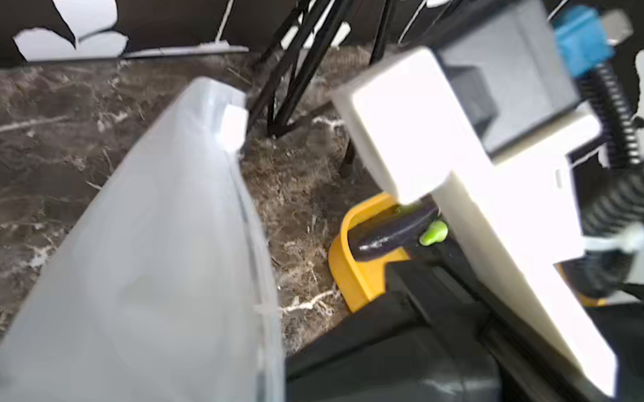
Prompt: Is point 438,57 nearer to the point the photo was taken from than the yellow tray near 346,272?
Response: yes

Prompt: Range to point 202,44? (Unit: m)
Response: 0.631 metres

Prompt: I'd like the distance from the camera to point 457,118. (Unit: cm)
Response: 10.3 centimetres

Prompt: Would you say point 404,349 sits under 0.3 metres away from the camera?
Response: yes

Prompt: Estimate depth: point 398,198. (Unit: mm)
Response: 107 millimetres

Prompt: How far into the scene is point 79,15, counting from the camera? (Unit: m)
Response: 0.499 metres

